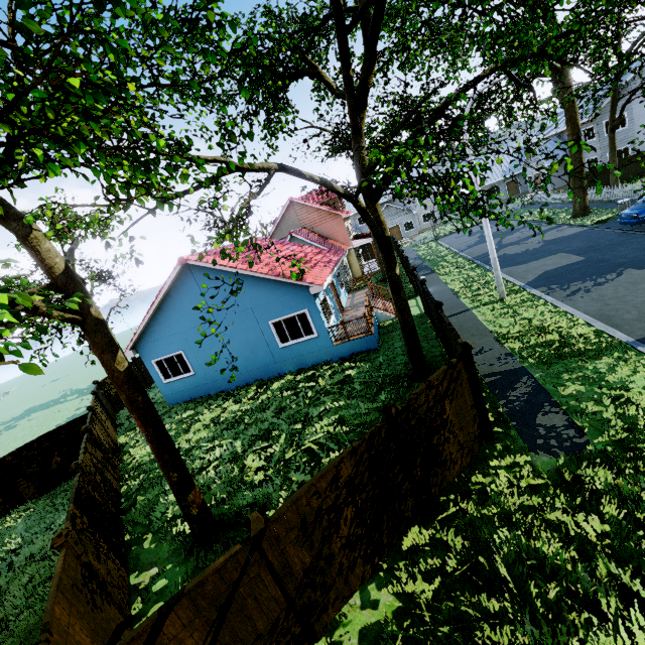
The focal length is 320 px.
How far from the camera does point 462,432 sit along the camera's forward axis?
7160 mm

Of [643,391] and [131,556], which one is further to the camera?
[131,556]

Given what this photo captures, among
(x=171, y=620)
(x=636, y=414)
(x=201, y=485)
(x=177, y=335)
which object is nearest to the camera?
(x=171, y=620)

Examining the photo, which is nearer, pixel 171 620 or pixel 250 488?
pixel 171 620

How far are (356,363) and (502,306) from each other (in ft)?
23.2

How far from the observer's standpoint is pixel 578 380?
852 cm

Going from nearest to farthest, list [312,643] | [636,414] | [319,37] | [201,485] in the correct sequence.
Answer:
[312,643], [636,414], [201,485], [319,37]

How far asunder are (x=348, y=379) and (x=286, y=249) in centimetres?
1088

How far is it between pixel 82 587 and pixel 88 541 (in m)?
1.41

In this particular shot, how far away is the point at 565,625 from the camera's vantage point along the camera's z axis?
14.1ft

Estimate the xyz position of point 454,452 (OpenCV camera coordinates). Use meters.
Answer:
(2.87, 2.82, 7.03)

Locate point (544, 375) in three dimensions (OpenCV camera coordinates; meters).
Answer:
(6.38, 1.52, 9.26)

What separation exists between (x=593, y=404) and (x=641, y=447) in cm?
147

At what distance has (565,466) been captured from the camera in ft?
21.4

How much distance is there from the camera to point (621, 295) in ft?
39.1

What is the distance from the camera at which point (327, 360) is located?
15492 millimetres

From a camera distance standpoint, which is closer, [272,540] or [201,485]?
[272,540]

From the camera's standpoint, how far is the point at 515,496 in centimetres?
626

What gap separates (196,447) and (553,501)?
1119 cm

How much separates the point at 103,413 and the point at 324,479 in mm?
15804

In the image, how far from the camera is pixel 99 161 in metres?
3.86

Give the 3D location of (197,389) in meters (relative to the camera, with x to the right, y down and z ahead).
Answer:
(-6.69, 3.58, 17.20)

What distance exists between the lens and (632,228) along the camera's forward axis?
18047 millimetres
